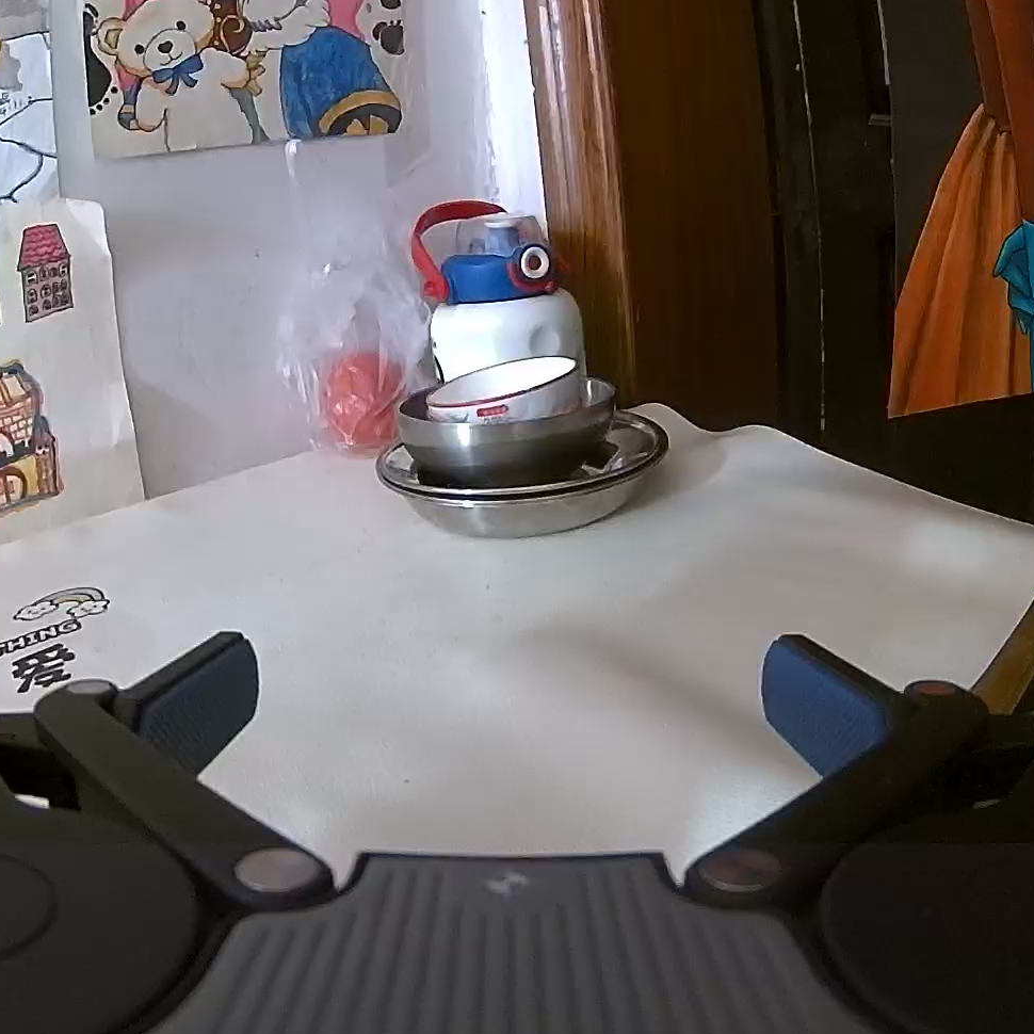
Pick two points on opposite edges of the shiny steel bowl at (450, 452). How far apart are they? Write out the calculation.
Physical size ≈ 11.1 cm
Edge pixels: (401, 442), (608, 428)
Size in the image = √((608 − 401)² + (442 − 428)²) = 207 px
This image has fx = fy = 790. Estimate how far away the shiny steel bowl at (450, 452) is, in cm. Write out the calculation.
Distance from the camera = focal length × physical size ÷ size in the image = 790 × 11.1 ÷ 207 = 42.4 cm
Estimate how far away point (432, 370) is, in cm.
57.9
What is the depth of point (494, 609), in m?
0.340
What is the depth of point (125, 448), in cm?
50.7
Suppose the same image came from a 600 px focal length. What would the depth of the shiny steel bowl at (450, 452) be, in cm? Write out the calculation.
Distance from the camera = focal length × physical size ÷ size in the image = 600 × 11.1 ÷ 207 = 32.2 cm
